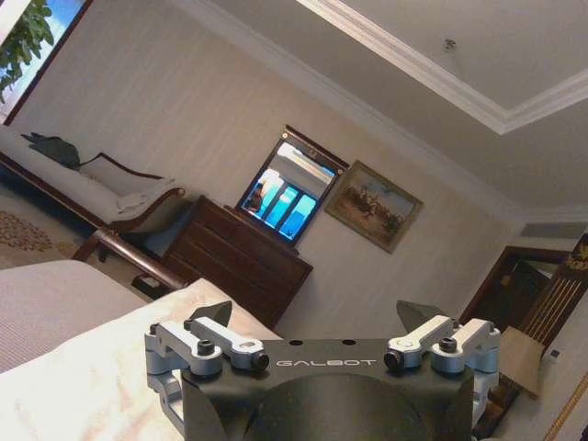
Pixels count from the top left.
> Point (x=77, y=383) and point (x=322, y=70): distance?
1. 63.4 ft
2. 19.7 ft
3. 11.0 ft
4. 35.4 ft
3. 11.0 ft
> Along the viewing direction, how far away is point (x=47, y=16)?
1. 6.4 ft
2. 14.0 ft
2. 14.0 ft
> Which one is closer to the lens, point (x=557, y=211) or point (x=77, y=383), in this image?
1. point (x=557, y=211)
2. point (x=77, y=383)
2. point (x=77, y=383)
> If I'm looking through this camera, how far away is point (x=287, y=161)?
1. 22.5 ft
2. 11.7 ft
2. 11.7 ft
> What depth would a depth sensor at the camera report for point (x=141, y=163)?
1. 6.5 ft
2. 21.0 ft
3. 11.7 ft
3. 11.7 ft
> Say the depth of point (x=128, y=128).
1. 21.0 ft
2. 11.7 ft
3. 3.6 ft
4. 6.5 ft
2. 11.7 ft
